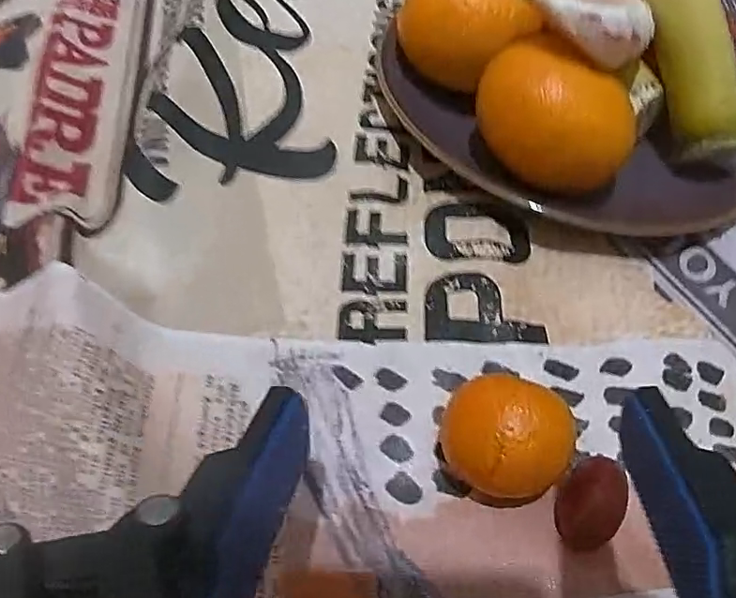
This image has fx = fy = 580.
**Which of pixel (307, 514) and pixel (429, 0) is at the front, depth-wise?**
Pixel (307, 514).

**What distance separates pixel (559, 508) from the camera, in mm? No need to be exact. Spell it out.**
One hundred forty-eight millimetres.

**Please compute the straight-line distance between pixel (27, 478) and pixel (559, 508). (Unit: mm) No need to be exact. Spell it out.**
One hundred fifty-three millimetres.

